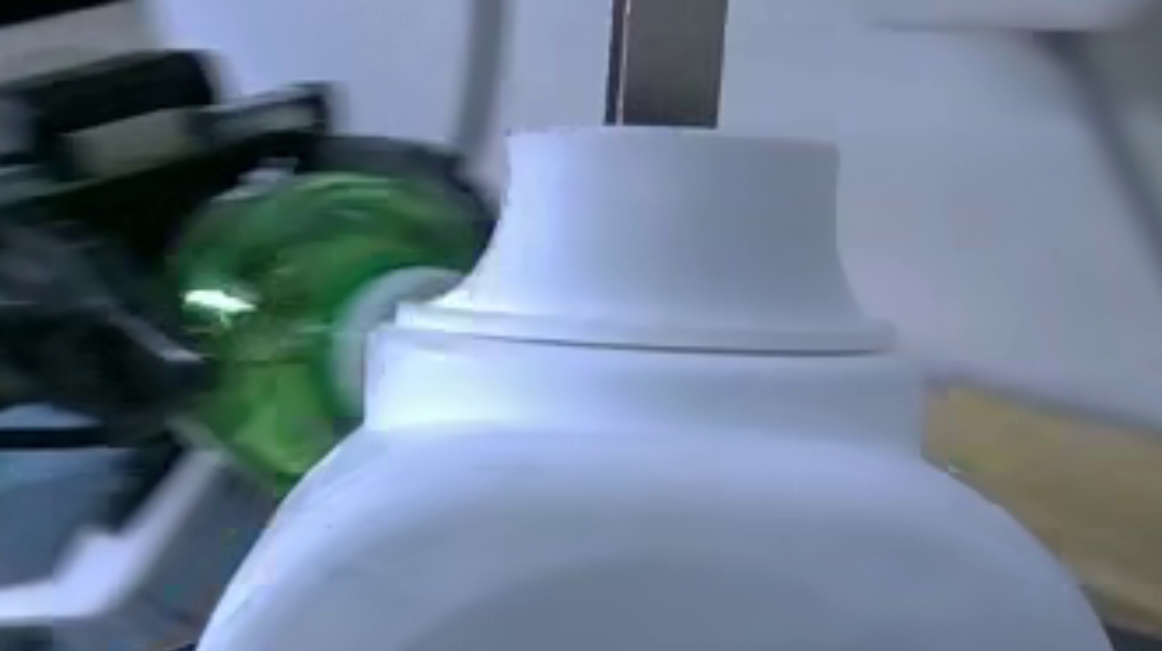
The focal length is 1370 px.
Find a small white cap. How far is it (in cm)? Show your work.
Position in the image: (645, 232)
Opposite edges: (646, 344), (655, 127)
Size in the image = √((655 - 646)² + (344 - 127)²) = 217 px
Physical size ≈ 1.2 cm
Distance from the camera = focal length · physical size / size in the image = 1370 · 1.2 / 217 = 7.6 cm
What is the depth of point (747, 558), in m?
0.075
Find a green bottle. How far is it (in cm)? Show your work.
Position in the image: (295, 264)
Opposite edges: (200, 424), (382, 176)
Size in the image = √((382 - 200)² + (424 - 176)²) = 308 px
Physical size ≈ 4.0 cm
Distance from the camera = focal length · physical size / size in the image = 1370 · 4.0 / 308 = 17.8 cm
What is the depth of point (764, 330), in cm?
7.9
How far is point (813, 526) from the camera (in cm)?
7.6
